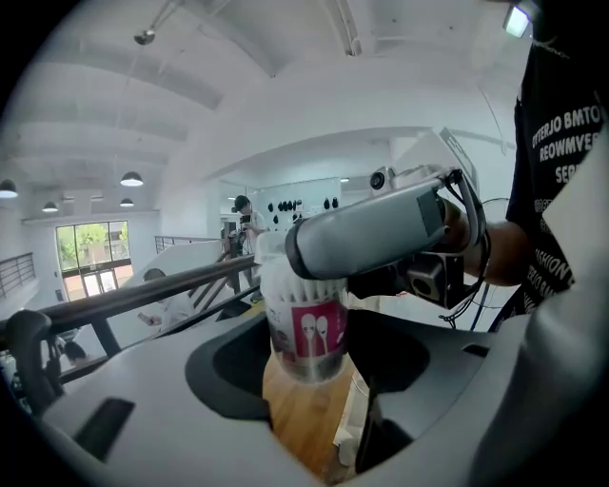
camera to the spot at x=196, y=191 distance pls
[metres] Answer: 2.724 metres
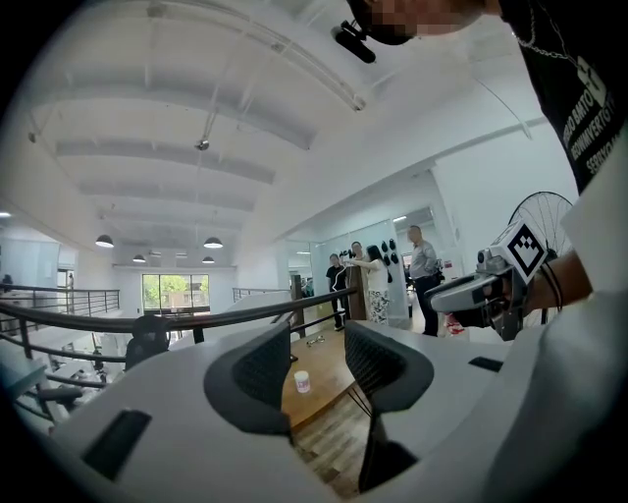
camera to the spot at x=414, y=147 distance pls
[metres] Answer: 1.196 metres
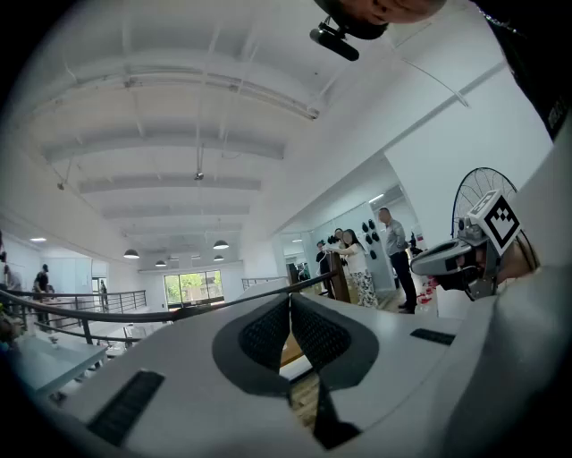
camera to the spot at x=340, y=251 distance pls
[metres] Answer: 2.014 metres
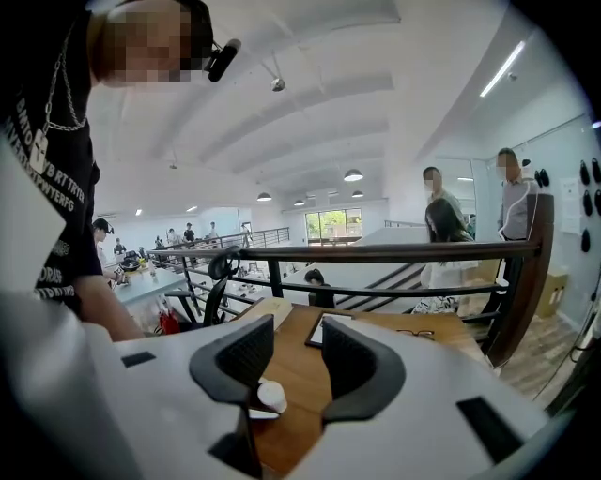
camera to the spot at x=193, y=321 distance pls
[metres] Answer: 0.992 metres
